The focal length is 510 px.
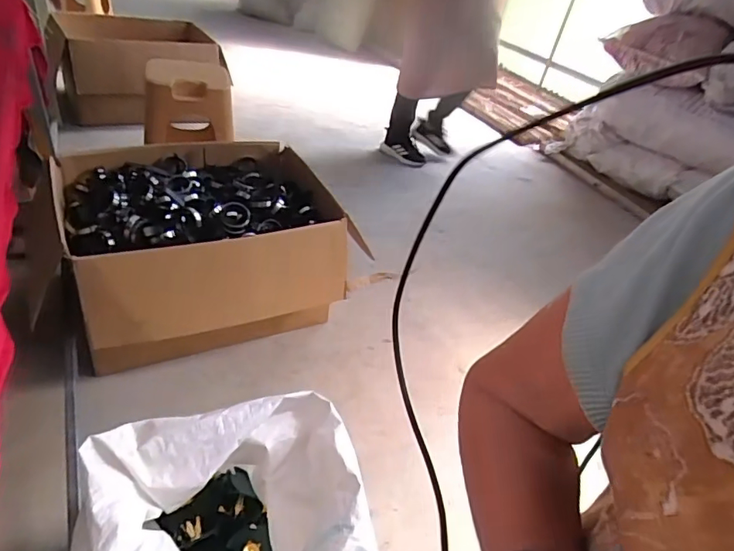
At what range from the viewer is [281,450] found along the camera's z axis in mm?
729

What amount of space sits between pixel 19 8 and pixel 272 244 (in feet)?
2.65

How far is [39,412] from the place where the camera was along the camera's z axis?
101.7 cm

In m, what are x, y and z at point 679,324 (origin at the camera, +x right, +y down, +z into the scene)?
(0.135, 0.021, 0.220)

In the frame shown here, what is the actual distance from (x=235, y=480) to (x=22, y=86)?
85.3 centimetres

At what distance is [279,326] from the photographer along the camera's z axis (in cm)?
153.2

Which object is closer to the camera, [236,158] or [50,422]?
[50,422]

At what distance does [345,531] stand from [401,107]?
2309mm

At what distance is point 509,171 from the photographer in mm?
2807

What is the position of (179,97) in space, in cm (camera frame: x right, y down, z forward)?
(-66.2, -62.8, 178.5)

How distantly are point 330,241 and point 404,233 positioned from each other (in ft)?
2.96

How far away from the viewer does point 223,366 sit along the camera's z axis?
1.39 metres

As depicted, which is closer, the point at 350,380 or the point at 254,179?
the point at 350,380

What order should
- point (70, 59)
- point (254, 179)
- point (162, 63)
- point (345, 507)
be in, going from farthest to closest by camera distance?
point (70, 59) > point (162, 63) > point (254, 179) > point (345, 507)

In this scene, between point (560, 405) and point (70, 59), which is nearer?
point (560, 405)

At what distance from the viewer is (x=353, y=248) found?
1.78 metres

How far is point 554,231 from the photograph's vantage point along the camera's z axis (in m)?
2.09

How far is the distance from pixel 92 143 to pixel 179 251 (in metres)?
1.58

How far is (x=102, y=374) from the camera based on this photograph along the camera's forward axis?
1.26 metres

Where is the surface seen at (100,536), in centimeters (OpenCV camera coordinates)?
(-29.2, 28.5, 55.4)

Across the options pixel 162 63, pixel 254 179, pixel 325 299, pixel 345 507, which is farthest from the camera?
pixel 162 63

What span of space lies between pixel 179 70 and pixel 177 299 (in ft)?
3.38

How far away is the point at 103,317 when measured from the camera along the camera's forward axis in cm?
113.8
